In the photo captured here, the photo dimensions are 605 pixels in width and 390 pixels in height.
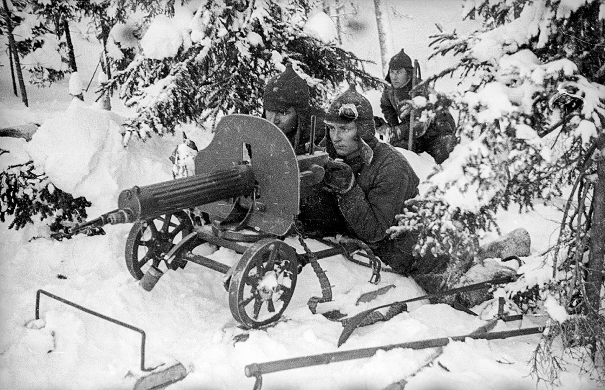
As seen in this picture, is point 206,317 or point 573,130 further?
point 206,317

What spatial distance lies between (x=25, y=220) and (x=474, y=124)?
379 cm

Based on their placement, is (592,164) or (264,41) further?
(264,41)

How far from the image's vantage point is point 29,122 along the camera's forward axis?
5.18 metres

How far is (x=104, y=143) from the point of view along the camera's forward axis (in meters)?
5.03

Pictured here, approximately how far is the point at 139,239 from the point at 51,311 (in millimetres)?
853

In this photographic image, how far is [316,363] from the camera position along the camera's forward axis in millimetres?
2863

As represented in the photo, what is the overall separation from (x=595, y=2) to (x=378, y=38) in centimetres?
987

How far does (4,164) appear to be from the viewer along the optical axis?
440 centimetres

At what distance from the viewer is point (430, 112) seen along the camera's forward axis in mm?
2699

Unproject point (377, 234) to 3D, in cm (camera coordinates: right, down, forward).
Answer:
(65, 34, 416)

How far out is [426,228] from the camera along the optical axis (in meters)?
3.02

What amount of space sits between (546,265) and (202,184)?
2.26m

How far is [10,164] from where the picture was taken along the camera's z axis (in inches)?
174

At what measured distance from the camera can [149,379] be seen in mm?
2848

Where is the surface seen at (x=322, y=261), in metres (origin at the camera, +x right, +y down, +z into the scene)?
(0.19, 0.64, 4.66)

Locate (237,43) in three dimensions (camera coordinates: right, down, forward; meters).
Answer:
(-0.74, -1.72, 5.47)

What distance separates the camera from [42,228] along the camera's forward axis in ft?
14.3

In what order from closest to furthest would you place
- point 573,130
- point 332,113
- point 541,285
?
point 573,130 < point 541,285 < point 332,113

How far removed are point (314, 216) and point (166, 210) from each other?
183 cm

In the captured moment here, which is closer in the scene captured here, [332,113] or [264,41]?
[332,113]

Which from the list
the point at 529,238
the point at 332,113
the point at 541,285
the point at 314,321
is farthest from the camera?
the point at 529,238

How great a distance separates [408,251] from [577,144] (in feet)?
7.10
